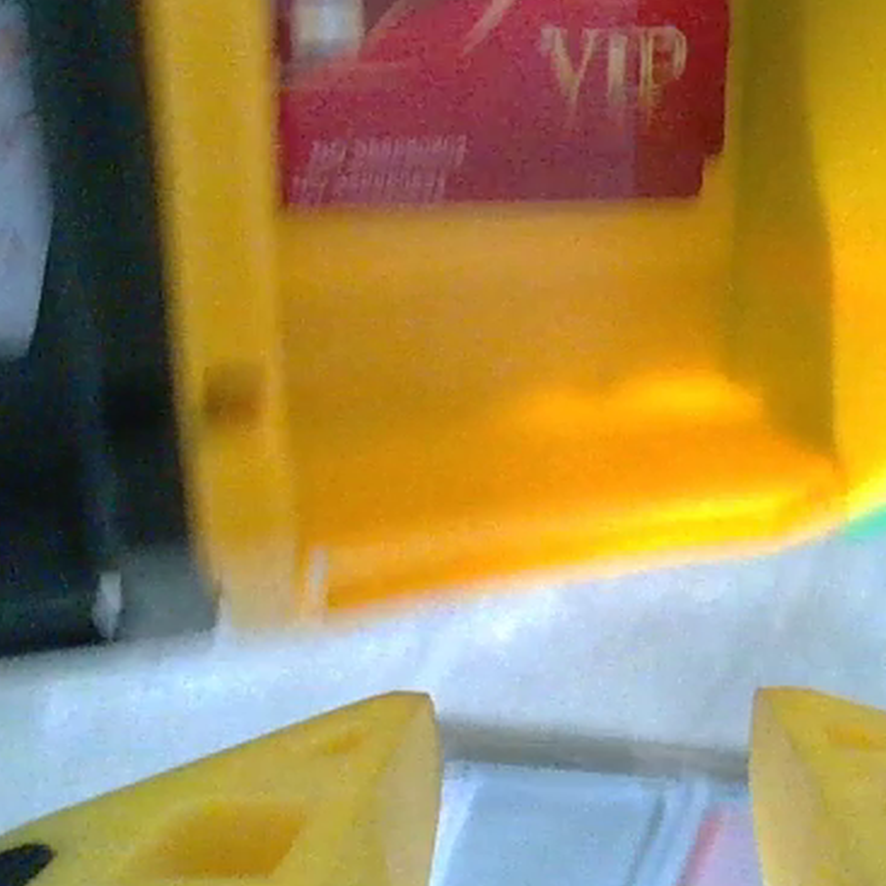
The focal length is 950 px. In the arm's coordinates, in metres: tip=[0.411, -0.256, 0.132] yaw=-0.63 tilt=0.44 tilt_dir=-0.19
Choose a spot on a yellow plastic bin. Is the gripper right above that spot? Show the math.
Yellow plastic bin: at (435, 399)
Where the gripper would land: (415, 481)
Error right in the picture ≈ 0.012 m
Error up in the picture ≈ 0.004 m
Picture right, in the arm's axes = (cos(yaw), sin(yaw)) = (cos(-0.63), sin(-0.63)) = (0.808, -0.589)
Picture up, in the arm's axes = (-sin(yaw), cos(yaw)) = (0.589, 0.808)
Move = error right × picture right + error up × picture up = 0.012 × (0.808, -0.589) + 0.004 × (0.589, 0.808) = (0.012, -0.004) m
New position = tip + move = (0.411, -0.256) + (0.012, -0.004) = (0.423, -0.260) m
Length of the move = √(0.012² + (-0.004)²) = 0.013 m
Lined up (within 0.02 m)? 0.013 < 0.02, so yes
